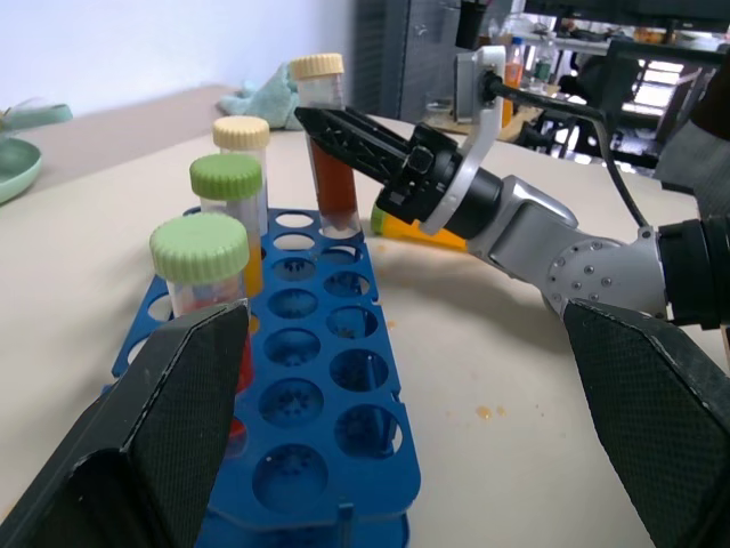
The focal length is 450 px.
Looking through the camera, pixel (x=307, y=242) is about 31 centimetres away.
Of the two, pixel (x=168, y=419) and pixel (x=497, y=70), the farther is pixel (x=497, y=70).
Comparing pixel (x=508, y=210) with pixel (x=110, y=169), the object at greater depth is pixel (x=110, y=169).
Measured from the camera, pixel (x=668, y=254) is 25 centimetres away.
